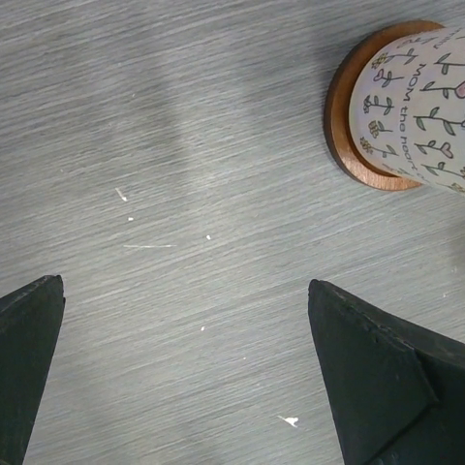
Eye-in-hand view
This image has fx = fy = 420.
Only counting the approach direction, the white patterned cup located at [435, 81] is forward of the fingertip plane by 9.7 cm.
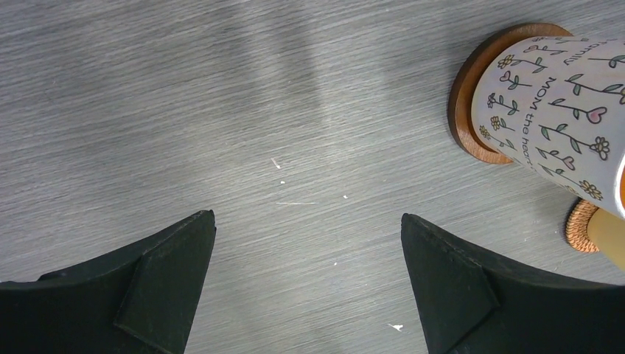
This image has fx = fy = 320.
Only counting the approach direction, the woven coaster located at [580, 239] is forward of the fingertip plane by 8.3 cm.
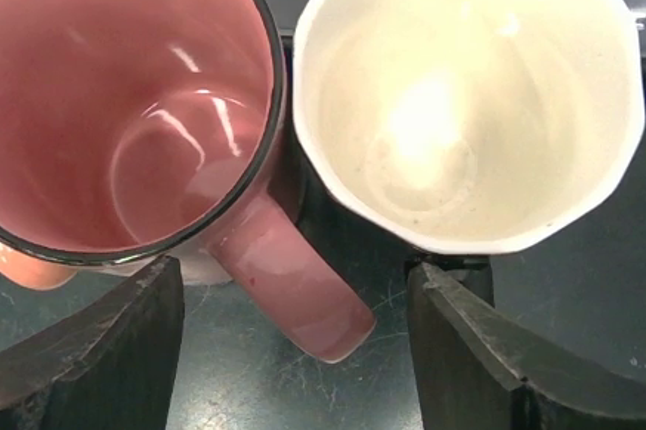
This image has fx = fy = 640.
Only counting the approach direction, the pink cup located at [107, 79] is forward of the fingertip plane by 8.6 cm.
